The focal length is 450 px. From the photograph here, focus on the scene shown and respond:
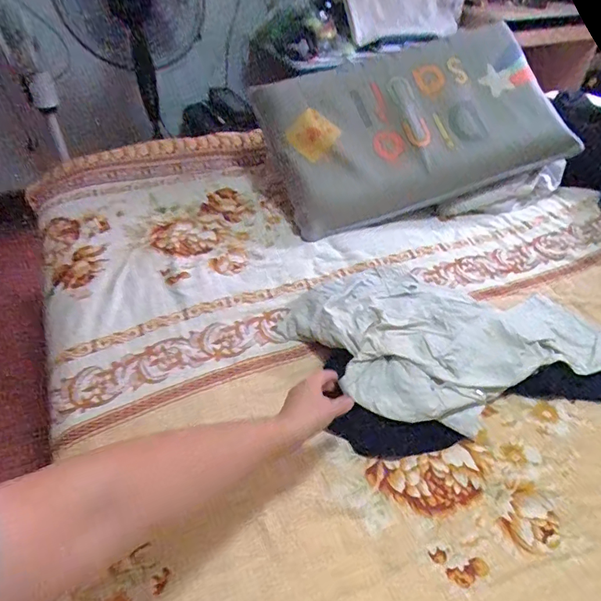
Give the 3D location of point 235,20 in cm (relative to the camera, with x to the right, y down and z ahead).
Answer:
(-25.9, -111.9, 178.5)

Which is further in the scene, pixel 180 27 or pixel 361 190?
pixel 180 27

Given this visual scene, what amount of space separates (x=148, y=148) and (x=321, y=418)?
84.0 cm

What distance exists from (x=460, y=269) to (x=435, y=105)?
39.6 cm

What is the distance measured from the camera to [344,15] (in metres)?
1.663

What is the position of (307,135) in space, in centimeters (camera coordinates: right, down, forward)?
(1.5, -36.5, 99.0)

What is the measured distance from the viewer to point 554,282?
2.838 feet

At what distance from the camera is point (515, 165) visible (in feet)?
3.251

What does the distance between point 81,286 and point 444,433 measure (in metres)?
0.660

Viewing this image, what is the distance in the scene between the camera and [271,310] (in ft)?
2.586

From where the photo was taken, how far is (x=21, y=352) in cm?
42.6

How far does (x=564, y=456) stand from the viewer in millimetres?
610

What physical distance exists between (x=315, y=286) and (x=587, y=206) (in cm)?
69.2

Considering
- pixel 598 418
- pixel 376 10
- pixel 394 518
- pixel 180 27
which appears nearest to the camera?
pixel 394 518

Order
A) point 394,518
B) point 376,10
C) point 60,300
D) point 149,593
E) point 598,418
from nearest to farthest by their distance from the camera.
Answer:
point 149,593 < point 394,518 < point 598,418 < point 60,300 < point 376,10

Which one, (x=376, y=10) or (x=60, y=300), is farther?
(x=376, y=10)

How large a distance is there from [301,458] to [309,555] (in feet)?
0.370

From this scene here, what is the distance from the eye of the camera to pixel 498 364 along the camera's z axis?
2.182ft

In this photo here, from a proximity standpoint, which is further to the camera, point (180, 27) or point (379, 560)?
point (180, 27)

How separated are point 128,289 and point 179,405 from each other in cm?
25.9

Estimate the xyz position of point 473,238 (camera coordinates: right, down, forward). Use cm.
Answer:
(36.8, -13.3, 94.7)

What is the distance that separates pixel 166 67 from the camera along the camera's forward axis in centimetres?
153.4

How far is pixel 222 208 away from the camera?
1.002m
